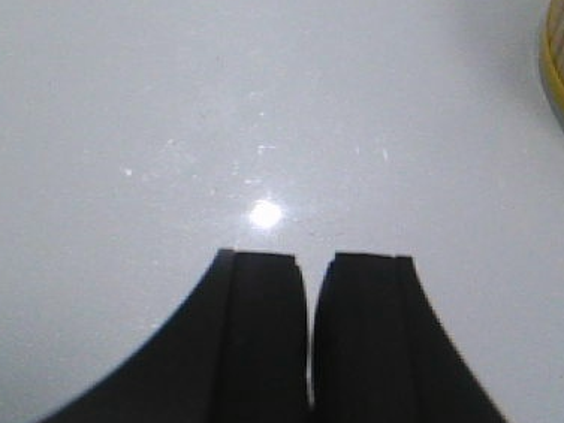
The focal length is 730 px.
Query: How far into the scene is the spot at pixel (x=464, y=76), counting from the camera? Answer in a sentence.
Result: The spot at pixel (x=464, y=76) sits 44.0 cm from the camera.
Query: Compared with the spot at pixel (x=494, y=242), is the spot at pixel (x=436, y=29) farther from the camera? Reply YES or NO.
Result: YES
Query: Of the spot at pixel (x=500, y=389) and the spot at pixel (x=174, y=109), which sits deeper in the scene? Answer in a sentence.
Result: Depth comparison of the spot at pixel (x=500, y=389) and the spot at pixel (x=174, y=109): the farther is the spot at pixel (x=174, y=109).
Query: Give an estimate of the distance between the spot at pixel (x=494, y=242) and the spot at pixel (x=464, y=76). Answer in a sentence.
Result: distance from the spot at pixel (x=494, y=242) to the spot at pixel (x=464, y=76) is roughly 11.6 cm
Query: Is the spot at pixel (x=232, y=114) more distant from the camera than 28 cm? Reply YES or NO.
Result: YES
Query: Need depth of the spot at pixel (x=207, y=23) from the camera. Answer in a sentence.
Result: From the viewpoint of this photo, the spot at pixel (x=207, y=23) is 46.5 cm away.
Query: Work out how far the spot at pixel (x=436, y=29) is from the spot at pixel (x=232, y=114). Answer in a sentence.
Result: Measured in 3D, the distance from the spot at pixel (x=436, y=29) to the spot at pixel (x=232, y=114) is 14.7 cm.
